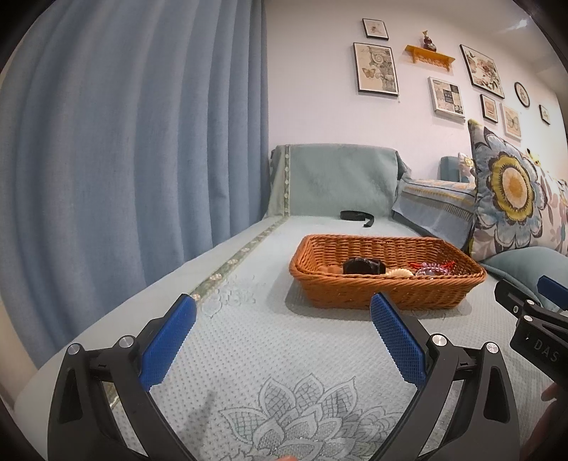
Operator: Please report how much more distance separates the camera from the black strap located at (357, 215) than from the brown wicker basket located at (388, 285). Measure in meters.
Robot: Approx. 0.880 m.
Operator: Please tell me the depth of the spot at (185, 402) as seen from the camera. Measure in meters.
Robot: Approx. 0.133 m.
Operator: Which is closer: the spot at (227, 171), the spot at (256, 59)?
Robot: The spot at (227, 171).
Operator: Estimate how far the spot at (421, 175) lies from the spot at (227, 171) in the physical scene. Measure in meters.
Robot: Approx. 1.295 m.
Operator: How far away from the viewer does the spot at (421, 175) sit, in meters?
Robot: Approx. 1.287 m.
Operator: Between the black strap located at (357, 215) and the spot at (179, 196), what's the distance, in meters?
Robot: Approx. 0.860 m.
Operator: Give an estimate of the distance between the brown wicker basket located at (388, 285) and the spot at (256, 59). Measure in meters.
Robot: Approx. 1.484 m.
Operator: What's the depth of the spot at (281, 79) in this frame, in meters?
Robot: Approx. 1.307 m.
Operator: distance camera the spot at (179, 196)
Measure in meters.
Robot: Approx. 0.654 m.
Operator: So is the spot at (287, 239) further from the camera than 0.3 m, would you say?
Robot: Yes.
